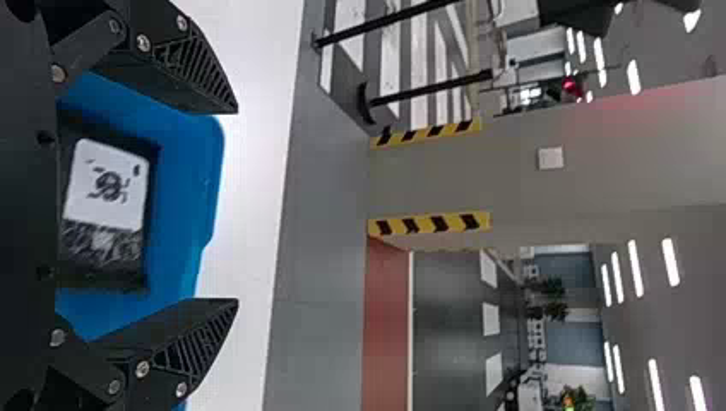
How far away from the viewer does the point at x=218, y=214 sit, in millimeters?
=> 437 mm
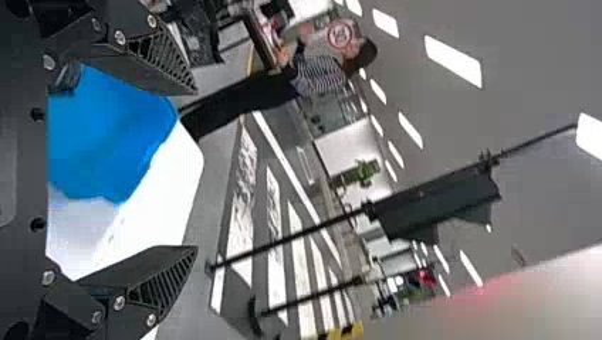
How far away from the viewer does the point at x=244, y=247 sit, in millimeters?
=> 2744 mm
